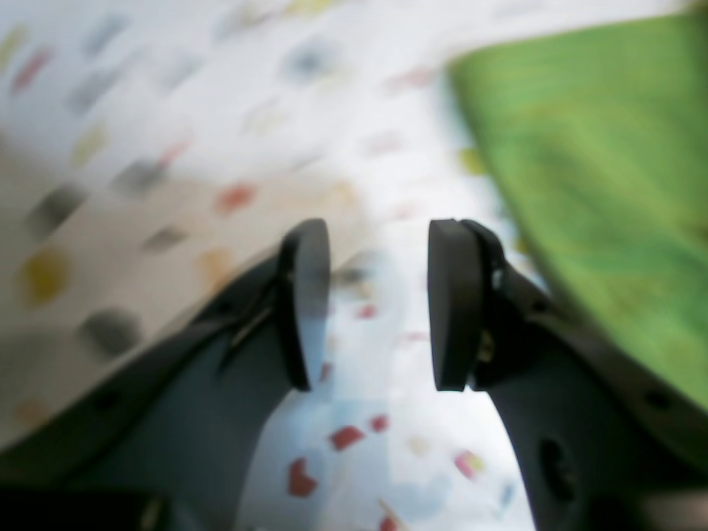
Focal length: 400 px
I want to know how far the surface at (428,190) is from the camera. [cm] About 14.7 cm from the camera.
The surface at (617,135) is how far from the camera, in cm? 15.9 cm from the camera.
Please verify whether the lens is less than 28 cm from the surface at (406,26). yes
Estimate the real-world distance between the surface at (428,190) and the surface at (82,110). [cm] It's about 11.3 cm.
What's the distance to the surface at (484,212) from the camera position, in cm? Close to 15.0 cm.
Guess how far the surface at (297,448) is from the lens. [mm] 135 mm, roughly.
